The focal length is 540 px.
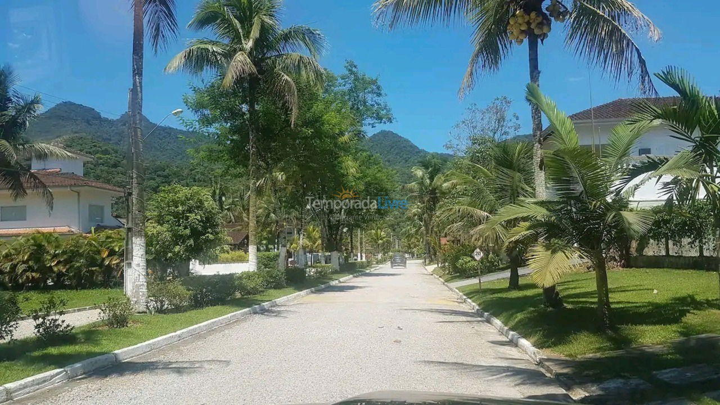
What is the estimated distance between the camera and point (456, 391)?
7004 mm

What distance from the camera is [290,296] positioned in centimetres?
2212

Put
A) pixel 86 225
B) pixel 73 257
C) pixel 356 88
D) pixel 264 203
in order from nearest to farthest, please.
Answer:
pixel 73 257 → pixel 86 225 → pixel 356 88 → pixel 264 203

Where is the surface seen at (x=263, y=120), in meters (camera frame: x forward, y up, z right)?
(23.09, 3.50, -4.09)

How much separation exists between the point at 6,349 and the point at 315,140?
689 inches

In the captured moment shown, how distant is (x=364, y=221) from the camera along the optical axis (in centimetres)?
4653

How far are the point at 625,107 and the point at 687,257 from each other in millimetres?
16402

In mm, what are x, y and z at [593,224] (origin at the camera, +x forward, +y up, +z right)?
(9766, -399, 4193)

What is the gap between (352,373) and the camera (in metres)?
8.14

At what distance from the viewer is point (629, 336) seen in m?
9.55

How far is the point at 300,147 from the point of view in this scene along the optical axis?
25297mm

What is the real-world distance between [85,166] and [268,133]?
880 inches

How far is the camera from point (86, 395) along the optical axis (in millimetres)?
7082

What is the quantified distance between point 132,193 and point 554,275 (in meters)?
10.6

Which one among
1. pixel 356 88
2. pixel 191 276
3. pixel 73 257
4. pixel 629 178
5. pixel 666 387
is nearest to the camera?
pixel 666 387

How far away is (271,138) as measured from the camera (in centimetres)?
2391

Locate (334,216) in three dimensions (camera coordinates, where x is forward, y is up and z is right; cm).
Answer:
(4338, -114, -204)

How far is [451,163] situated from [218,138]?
54.9 feet

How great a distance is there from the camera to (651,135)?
97.9ft

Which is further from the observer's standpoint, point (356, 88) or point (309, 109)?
point (356, 88)

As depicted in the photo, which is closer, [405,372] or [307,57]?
[405,372]

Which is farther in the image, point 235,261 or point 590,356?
point 235,261

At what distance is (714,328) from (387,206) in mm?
38315
